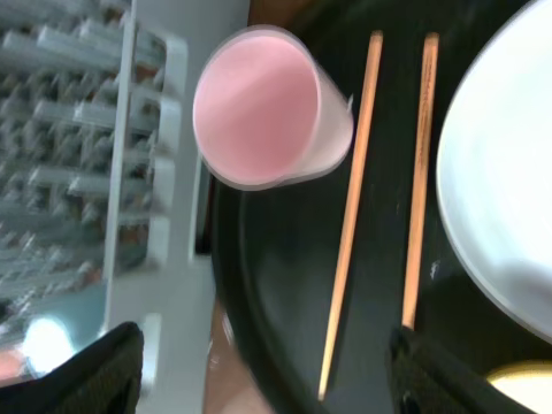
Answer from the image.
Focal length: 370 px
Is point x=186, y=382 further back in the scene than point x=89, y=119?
No.
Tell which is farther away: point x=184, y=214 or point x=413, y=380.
Point x=184, y=214.
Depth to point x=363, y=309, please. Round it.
10 in.
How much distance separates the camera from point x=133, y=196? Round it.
9 in.
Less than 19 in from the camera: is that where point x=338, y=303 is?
Yes.
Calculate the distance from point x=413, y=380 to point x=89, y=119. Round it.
15 in.
